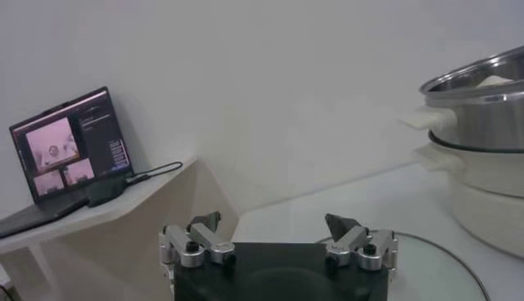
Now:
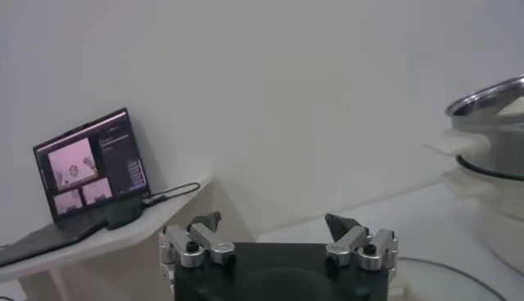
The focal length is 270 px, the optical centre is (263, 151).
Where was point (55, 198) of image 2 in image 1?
[35, 179]
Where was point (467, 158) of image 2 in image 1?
[436, 133]
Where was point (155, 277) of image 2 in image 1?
[140, 257]
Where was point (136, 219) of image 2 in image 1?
[117, 196]
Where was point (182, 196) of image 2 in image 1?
[165, 175]
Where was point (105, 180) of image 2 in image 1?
[86, 160]
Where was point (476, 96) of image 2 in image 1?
[450, 76]
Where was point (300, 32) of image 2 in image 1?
[284, 10]
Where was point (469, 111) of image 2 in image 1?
[444, 90]
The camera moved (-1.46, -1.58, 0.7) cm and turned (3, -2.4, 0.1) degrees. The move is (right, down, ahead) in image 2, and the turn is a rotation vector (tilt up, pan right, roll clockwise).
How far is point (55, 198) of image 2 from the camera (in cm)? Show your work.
Same point in image 1: (35, 179)
Lens distortion: small
Corrected for the turn = (35, 179) rotated by (-3, 2.4, -0.1) degrees = (52, 193)
Shift in y = 193 - 198 = -5 px, too small to triangulate
Depth by eye ≈ 84.9 cm
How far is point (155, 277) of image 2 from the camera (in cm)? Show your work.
Same point in image 1: (140, 257)
Lens distortion: small
Corrected for the turn = (140, 257) rotated by (-3, 2.4, -0.1) degrees = (151, 272)
Shift in y = 272 - 277 = -5 px, too small to triangulate
Depth by eye ≈ 86.5 cm
